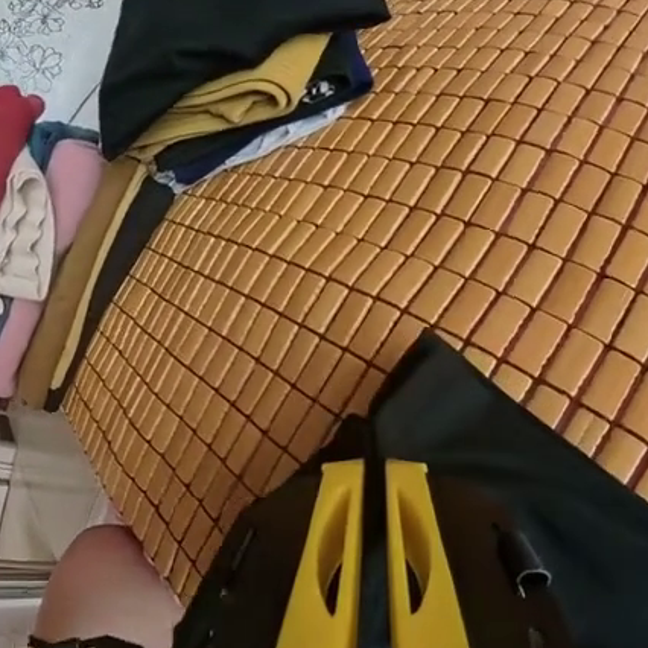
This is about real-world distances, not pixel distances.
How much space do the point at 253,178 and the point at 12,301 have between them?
1.042ft

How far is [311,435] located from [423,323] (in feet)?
0.331

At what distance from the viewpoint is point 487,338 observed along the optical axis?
0.234 m

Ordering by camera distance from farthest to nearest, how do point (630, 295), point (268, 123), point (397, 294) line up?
1. point (268, 123)
2. point (397, 294)
3. point (630, 295)

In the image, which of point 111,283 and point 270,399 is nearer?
point 270,399

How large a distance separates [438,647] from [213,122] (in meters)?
0.440

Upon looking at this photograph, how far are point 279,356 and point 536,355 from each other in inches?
6.98

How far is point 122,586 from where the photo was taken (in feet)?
1.041

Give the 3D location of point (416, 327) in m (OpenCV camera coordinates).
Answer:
(0.056, 0.001, 0.261)

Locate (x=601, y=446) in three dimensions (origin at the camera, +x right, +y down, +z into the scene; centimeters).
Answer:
(13.8, 5.3, 17.8)

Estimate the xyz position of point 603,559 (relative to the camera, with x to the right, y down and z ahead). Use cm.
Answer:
(13.5, 10.4, 15.4)

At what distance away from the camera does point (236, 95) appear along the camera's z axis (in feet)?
1.173

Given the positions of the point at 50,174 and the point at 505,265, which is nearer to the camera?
the point at 505,265

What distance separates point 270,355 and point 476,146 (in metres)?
0.216

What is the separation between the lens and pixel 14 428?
7.014 feet

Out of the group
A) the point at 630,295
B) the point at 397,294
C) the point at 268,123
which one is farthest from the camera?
the point at 268,123

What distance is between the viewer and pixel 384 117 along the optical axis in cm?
37.0

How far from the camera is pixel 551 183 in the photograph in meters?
0.258

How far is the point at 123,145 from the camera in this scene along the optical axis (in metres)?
0.375

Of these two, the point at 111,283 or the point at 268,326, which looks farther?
the point at 111,283

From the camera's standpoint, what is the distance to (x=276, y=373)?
31.0 centimetres

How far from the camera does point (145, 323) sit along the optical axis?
44.6 cm

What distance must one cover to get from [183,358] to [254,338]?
8.5 cm
